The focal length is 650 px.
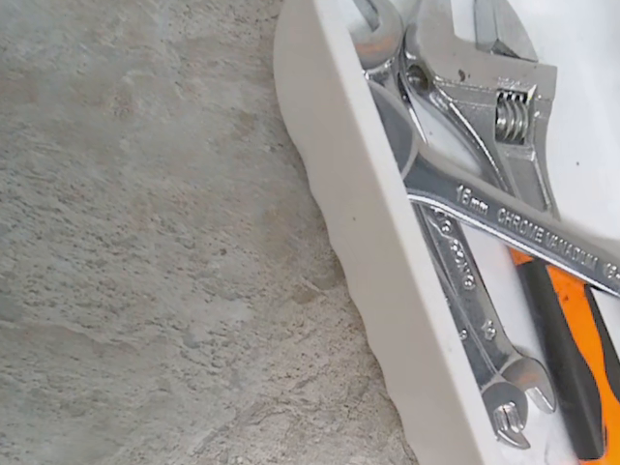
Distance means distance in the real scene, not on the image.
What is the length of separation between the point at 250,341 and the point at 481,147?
9.6 cm

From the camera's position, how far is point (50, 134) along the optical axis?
184 millimetres

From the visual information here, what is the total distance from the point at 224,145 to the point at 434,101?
67 millimetres

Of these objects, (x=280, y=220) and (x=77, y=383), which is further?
(x=280, y=220)

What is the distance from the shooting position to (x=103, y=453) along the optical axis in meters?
0.17

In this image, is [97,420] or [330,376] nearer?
[97,420]

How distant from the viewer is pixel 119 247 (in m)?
0.18

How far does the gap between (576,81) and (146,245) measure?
0.16m

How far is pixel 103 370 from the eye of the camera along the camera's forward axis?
0.18m

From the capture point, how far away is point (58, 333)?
17.5 centimetres

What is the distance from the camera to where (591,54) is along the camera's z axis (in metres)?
0.24

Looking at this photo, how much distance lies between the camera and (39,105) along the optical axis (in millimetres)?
185

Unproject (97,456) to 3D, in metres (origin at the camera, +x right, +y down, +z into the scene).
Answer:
(-0.054, 0.055, 0.171)

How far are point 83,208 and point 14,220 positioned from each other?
0.052 ft

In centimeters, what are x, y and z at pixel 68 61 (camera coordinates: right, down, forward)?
(-5.9, -3.8, 18.9)

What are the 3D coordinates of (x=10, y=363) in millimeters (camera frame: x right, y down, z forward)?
(-72, 32, 170)

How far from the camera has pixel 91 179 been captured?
0.18 metres

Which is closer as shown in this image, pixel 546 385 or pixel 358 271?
pixel 358 271

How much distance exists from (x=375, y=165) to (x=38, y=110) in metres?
0.09

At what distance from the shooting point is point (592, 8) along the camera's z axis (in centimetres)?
24.0

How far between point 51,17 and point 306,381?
10.9cm
